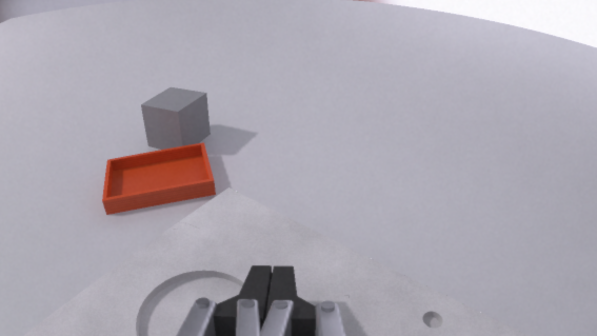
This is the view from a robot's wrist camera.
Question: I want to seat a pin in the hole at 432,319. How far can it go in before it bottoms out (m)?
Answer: 0.004 m

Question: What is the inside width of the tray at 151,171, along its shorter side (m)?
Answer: 0.042 m

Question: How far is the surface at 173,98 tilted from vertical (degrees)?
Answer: 90°

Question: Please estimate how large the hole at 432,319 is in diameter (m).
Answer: 0.009 m

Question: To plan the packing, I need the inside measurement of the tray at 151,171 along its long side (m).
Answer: 0.063 m

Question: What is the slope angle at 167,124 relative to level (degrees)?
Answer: 90°

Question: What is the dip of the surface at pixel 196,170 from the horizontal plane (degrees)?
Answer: 0°

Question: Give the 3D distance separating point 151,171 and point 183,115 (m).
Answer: 0.043 m

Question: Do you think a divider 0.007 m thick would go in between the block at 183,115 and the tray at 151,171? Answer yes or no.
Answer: no

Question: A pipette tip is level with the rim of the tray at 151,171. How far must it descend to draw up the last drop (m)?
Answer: 0.008 m

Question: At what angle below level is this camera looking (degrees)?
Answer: 33°

